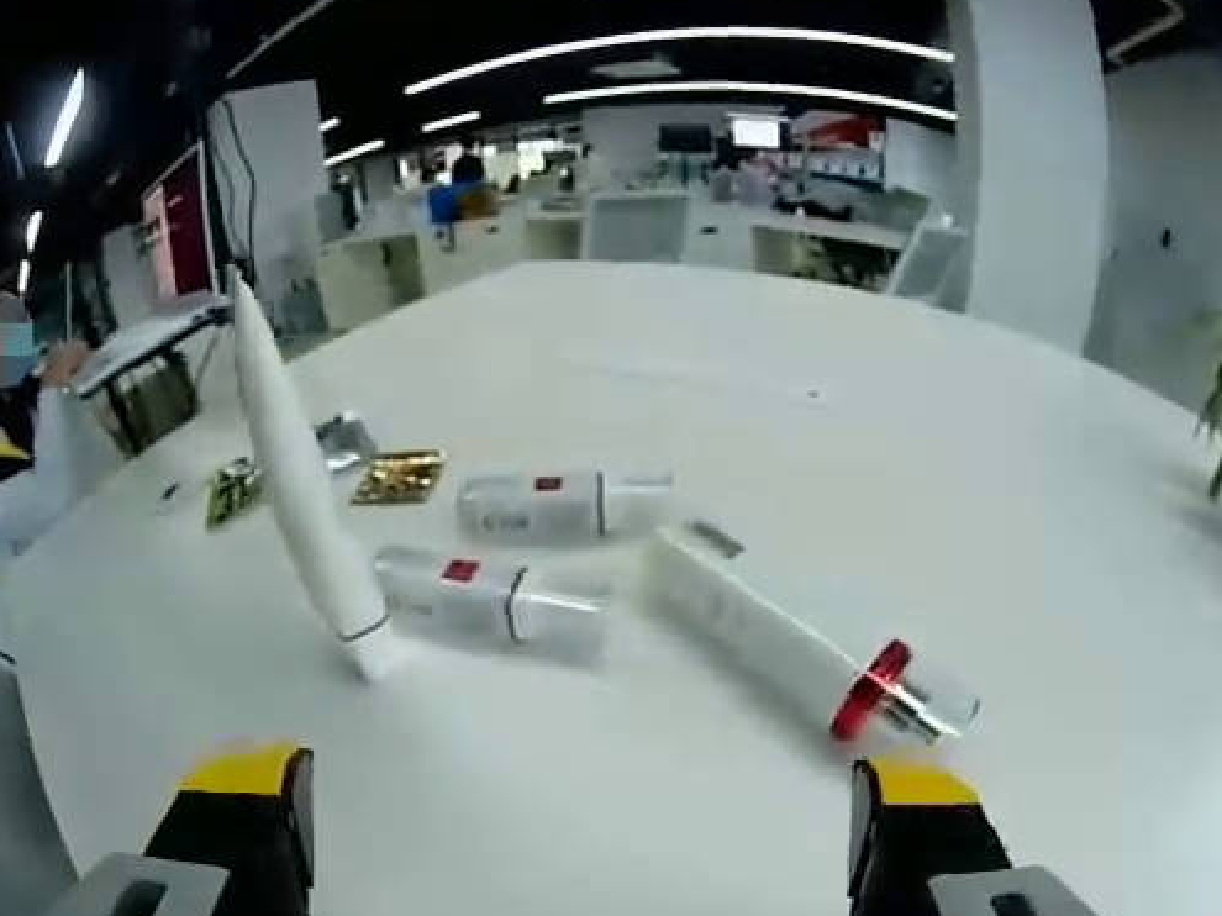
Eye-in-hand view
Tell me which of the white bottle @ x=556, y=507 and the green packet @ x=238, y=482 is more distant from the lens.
the green packet
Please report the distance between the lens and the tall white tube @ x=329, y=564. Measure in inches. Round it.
7 in
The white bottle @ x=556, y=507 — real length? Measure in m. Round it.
0.12 m
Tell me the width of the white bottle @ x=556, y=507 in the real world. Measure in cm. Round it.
4 cm
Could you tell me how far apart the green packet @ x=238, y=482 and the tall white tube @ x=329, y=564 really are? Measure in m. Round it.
0.30 m
